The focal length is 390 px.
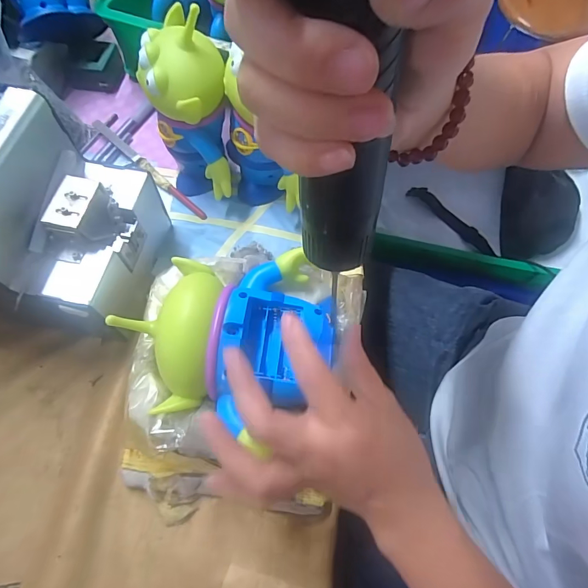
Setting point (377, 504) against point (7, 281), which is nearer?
point (377, 504)

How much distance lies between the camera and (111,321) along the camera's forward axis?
26.1cm

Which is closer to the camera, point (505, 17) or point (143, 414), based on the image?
point (143, 414)

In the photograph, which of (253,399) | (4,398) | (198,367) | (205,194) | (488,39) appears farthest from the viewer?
(488,39)

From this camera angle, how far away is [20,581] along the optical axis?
0.271 meters

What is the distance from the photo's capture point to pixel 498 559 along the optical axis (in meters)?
0.291

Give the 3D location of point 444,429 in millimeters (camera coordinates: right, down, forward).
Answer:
(142, 128, 368)

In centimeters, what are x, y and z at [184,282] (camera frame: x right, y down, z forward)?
(-8.1, -0.9, 28.8)

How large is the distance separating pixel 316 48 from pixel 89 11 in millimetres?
519

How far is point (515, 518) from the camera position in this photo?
290mm

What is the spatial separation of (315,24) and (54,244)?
0.260m

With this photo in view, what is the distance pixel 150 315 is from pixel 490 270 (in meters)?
0.674

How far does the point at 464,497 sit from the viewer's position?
32.4 cm

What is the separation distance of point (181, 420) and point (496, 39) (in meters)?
1.360

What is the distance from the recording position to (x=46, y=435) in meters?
0.312

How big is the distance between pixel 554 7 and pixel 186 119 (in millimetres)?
1332

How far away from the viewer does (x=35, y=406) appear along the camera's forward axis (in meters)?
0.323

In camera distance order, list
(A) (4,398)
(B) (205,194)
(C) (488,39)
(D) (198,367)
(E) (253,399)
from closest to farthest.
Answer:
(E) (253,399) < (D) (198,367) < (A) (4,398) < (B) (205,194) < (C) (488,39)

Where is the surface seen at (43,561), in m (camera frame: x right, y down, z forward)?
(-0.174, 0.185, 0.272)

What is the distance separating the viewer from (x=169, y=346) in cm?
26.0

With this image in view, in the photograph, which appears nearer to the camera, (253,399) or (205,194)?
(253,399)

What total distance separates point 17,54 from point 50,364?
0.399 m

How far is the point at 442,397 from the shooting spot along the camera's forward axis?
384 millimetres
